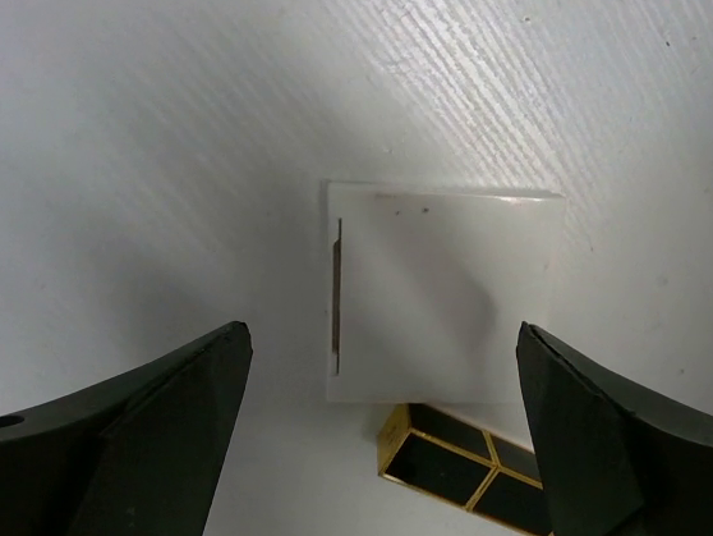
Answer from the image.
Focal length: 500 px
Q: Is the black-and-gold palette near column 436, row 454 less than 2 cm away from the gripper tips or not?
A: nope
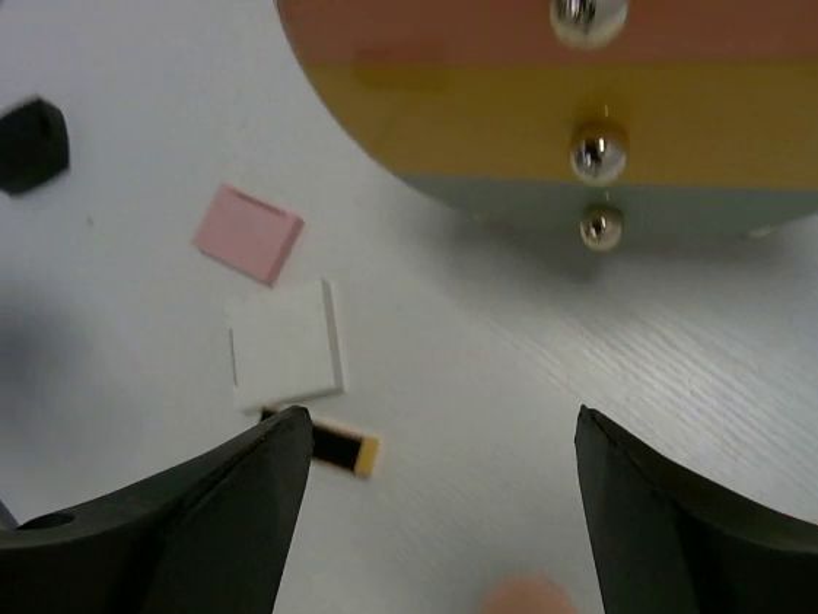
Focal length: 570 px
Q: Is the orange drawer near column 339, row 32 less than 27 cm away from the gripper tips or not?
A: yep
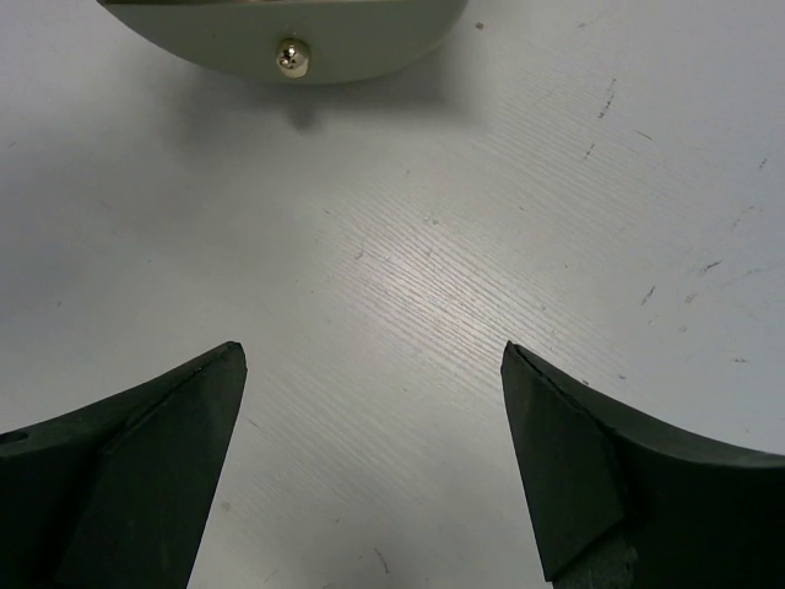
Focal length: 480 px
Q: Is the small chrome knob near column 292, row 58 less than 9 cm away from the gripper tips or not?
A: nope
